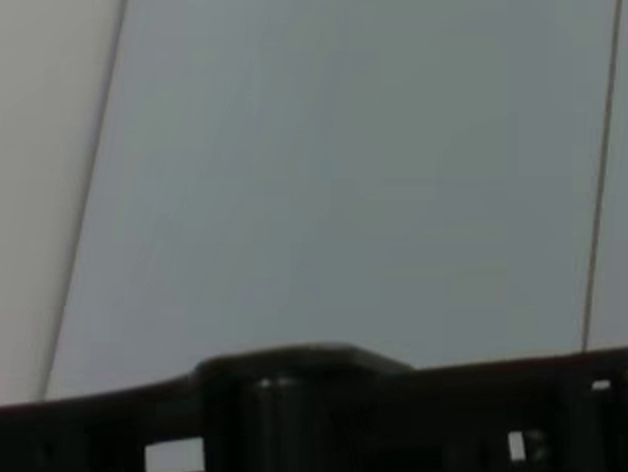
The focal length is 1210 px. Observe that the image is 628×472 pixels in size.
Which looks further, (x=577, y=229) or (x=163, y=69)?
(x=163, y=69)

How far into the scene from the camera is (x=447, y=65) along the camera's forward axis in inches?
25.34

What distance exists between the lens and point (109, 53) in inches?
33.56

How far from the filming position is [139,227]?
31.21 inches

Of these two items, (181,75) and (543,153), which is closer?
(543,153)

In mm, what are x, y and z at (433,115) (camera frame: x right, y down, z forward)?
(63, -65, 642)

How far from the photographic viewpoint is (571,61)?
589 millimetres

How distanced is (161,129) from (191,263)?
0.10 metres

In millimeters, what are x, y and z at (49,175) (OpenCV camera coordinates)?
(-176, -41, 823)

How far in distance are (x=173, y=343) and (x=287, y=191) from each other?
0.12 metres

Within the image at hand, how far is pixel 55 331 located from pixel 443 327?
321 mm

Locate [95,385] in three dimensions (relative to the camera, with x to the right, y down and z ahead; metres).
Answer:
(-0.137, 0.093, 0.782)

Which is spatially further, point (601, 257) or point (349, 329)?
point (349, 329)

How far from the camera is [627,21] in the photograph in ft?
1.88

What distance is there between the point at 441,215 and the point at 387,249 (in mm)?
37

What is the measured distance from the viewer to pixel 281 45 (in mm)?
740

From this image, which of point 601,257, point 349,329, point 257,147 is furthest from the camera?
point 257,147

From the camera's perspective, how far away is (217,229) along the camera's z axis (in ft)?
2.42

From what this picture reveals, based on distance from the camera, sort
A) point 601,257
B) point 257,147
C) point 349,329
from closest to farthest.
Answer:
point 601,257
point 349,329
point 257,147

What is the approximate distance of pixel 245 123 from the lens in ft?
2.44

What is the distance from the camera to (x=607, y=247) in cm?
55.2

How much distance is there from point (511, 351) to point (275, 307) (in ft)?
0.54

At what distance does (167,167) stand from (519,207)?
0.919ft
